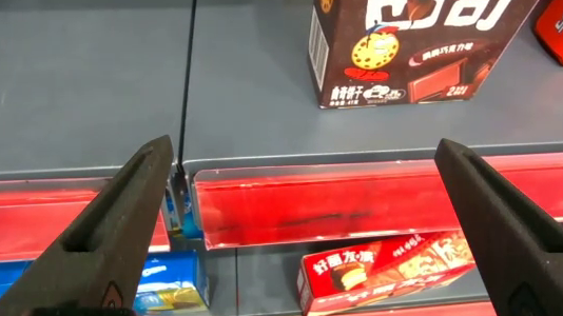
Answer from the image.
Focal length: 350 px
Prompt: Give me the range from the camera to the spot at pixel (523, 121). Answer in centimeters.
Response: 18.8

Prompt: The spot at pixel (187, 27) from the spot at pixel (30, 54), distance? Answer in centimeters.
Response: 9.6

Prompt: From the spot at pixel (160, 312), how far is the spot at pixel (68, 130)? Answer in centimeters.
Response: 38.2

Prompt: Distance, the spot at pixel (151, 47) to the spot at pixel (523, 121)? Answer in centimeters.
Response: 22.3

Prompt: the depth at the spot at pixel (187, 27)? Answer in centimeters.
Response: 22.6

